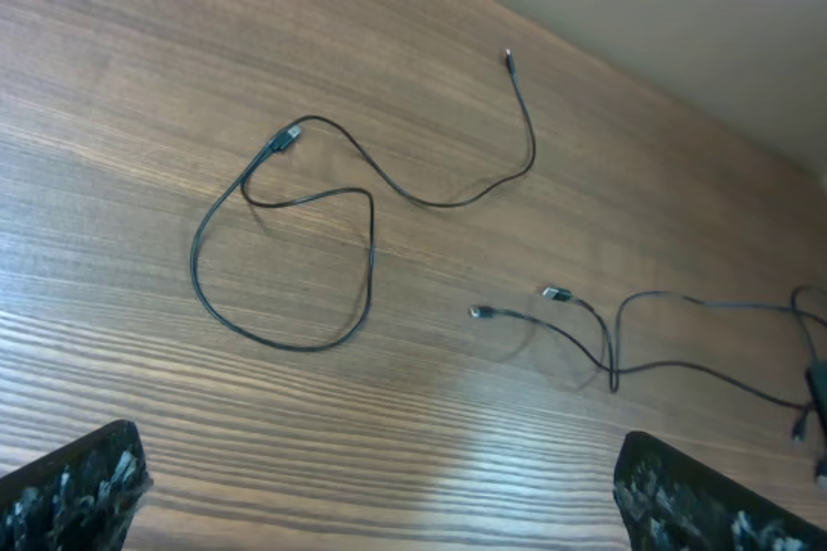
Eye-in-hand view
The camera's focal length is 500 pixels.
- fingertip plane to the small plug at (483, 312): 14.2 inches
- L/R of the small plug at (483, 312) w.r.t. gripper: Right
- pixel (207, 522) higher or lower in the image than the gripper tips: Lower
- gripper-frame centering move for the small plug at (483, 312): Right: 3.8 inches, down: 7.1 inches
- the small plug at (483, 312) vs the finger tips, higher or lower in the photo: Higher
